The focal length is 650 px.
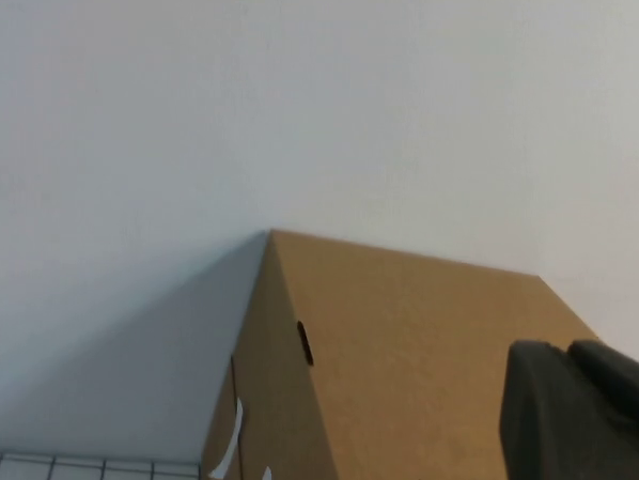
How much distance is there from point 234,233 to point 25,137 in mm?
171

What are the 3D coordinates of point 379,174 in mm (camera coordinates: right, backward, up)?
(50, -534, 54)

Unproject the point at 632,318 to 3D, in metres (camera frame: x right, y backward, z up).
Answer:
(0.315, -0.660, -0.079)

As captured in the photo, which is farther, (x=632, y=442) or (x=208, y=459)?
(x=208, y=459)

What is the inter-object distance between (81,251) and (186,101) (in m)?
0.154

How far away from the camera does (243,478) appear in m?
0.469

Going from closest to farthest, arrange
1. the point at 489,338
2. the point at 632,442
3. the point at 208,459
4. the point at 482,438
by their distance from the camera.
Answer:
the point at 632,442
the point at 482,438
the point at 489,338
the point at 208,459

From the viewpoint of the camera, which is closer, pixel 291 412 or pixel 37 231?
pixel 291 412

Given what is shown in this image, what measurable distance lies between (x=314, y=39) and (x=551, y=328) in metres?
0.283

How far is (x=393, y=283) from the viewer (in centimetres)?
50.2

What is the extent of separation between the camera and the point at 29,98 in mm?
464

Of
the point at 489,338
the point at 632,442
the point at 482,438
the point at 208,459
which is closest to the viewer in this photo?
the point at 632,442

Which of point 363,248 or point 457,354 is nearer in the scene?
point 457,354

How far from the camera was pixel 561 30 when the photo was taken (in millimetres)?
498

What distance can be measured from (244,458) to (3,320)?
0.238 metres

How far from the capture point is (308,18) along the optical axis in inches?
18.28

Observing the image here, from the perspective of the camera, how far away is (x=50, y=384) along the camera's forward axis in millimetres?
585

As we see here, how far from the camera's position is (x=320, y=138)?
0.510 metres

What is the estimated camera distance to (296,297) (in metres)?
0.440

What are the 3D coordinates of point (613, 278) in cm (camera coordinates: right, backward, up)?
(28.2, -62.9, -3.7)

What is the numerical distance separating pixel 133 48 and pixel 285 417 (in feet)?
0.893

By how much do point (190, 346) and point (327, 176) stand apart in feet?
0.667

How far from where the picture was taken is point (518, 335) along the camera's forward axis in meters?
0.481
